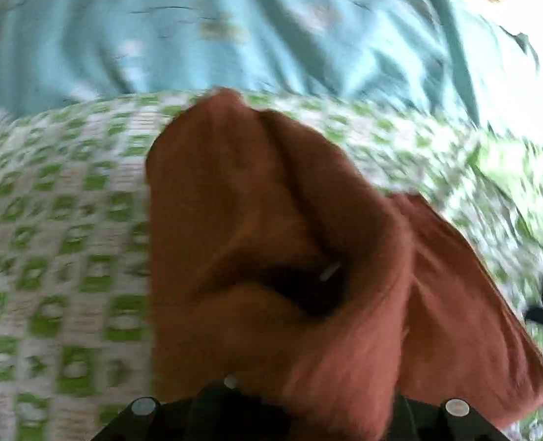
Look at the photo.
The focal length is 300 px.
Question: Find the distance between point column 91, row 99 and the camera. Use inches. Return JSON.
Answer: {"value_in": 16.2}

Question: Depth of point column 107, row 412 from the viewer, in inches? Return JSON.
Answer: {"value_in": 6.2}

Question: Tell me which of point column 295, row 2 and point column 363, row 84 is more distant from the lens. Return JSON.
Answer: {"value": "point column 363, row 84"}

Question: Point column 107, row 412 is how far from point column 116, row 328, in inches? Return JSON.
Answer: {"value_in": 2.7}

Question: What's the camera's distance to point column 363, row 112, in inches? Return JSON.
Answer: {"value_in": 18.0}

